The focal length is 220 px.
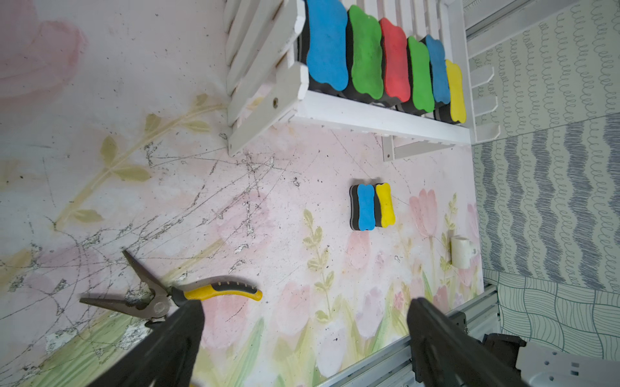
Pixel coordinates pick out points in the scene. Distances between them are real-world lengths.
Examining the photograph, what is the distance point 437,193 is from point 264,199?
0.419 metres

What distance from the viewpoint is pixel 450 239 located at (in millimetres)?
511

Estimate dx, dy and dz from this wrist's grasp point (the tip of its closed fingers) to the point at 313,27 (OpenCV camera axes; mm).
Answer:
(5, -158, 60)

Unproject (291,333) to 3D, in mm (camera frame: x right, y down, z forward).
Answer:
(-20, 182, 290)

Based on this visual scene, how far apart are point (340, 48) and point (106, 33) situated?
231 mm

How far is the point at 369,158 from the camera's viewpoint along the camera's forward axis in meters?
0.394

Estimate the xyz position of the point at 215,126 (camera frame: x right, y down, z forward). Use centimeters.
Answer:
(-10.8, -7.0, 26.0)

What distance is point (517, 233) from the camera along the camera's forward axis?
0.591 metres

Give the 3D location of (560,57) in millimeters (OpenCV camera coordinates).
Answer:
(620, -299, 528)

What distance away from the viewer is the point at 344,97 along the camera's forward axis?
0.183 m

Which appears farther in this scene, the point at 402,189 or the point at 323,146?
the point at 402,189

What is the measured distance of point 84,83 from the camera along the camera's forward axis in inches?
7.95

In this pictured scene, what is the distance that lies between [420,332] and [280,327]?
0.785 feet

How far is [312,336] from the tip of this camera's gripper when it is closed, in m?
0.257

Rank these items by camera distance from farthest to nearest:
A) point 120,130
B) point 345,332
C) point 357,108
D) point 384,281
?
point 384,281
point 345,332
point 120,130
point 357,108

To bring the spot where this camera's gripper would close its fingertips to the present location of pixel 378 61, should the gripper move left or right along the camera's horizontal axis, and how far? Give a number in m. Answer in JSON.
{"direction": "right", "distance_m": 0.062}

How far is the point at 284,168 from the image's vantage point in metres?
0.304

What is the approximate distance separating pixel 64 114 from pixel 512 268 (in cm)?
92.6

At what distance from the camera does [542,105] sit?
1.812 ft

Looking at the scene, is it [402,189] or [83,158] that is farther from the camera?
[402,189]

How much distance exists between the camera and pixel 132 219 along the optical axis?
0.213 meters

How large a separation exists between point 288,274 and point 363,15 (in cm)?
28.0

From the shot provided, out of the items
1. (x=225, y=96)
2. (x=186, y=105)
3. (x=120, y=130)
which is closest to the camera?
(x=120, y=130)

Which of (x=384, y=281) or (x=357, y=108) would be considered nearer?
(x=357, y=108)

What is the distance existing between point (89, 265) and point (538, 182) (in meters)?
0.874

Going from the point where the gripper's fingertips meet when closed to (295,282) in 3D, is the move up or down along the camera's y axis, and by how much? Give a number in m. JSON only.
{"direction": "down", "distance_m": 0.070}

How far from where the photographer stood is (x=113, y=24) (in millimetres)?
217
